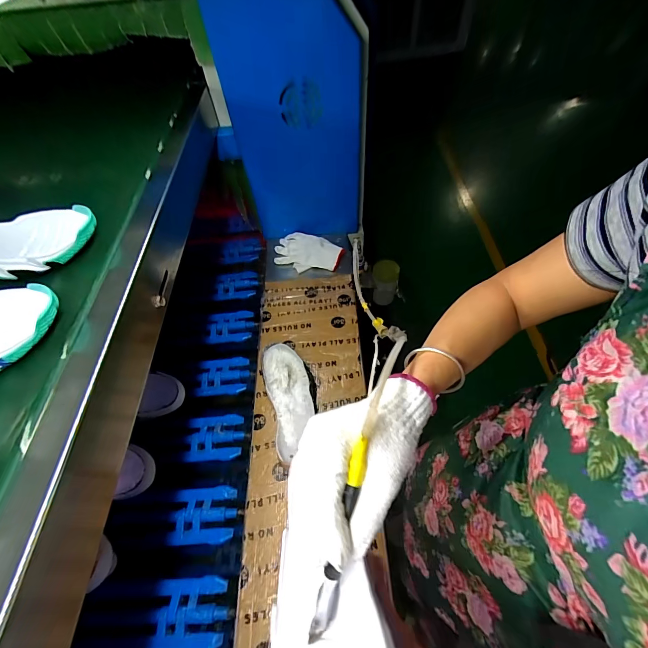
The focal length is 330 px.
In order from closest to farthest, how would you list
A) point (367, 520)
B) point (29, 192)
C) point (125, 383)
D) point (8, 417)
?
point (367, 520)
point (8, 417)
point (125, 383)
point (29, 192)

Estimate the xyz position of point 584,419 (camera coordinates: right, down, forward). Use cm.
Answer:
(16.7, 6.1, 21.3)

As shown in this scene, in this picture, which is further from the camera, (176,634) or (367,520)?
(176,634)

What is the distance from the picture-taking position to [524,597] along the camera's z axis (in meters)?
0.314

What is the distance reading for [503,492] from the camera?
0.344 meters

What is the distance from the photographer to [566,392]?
232 millimetres

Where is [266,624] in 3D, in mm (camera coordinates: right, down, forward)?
(-87, 449, 496)

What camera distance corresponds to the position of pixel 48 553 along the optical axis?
1.746ft

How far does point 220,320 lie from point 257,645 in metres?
0.647

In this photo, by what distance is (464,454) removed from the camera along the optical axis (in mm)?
434

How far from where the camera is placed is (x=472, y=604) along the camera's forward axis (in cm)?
40.8

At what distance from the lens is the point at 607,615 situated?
0.611ft

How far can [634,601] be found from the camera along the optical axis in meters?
0.168

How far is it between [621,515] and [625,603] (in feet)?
0.139

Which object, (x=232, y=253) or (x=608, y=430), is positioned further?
(x=232, y=253)

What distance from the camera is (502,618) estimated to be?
1.197 ft

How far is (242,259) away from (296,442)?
0.621 m

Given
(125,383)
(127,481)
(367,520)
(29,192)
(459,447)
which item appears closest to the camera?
(367,520)

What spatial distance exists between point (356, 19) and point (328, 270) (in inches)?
21.17

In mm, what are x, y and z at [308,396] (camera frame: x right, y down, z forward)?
(-31, 147, 675)

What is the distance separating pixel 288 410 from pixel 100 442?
367 mm

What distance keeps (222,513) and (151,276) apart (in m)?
0.600

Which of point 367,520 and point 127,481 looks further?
point 127,481
